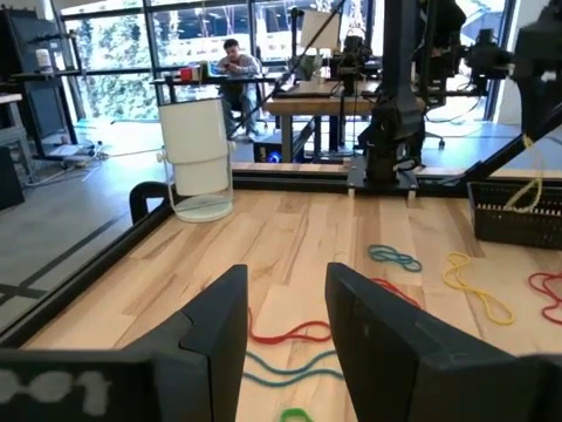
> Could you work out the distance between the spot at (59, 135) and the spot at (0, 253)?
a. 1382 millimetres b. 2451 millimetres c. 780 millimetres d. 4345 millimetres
b
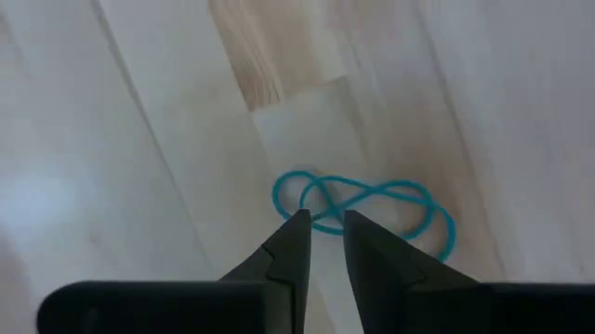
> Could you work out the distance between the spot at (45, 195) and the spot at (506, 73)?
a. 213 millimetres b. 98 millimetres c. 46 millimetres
a
